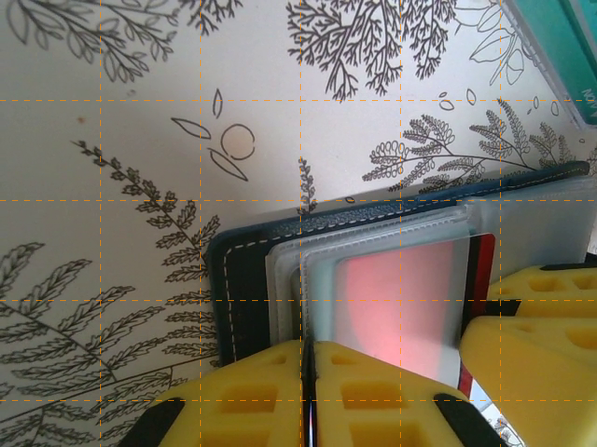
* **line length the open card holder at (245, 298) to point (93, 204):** 3.6 centimeters
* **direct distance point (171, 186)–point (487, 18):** 9.5 centimeters
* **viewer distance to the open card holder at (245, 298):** 8.2 centimeters
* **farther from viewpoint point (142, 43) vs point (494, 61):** Point (494, 61)
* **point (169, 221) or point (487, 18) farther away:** Point (487, 18)
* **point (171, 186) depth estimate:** 7.0 centimeters
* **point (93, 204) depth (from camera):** 6.4 centimeters
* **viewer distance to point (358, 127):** 8.8 centimeters
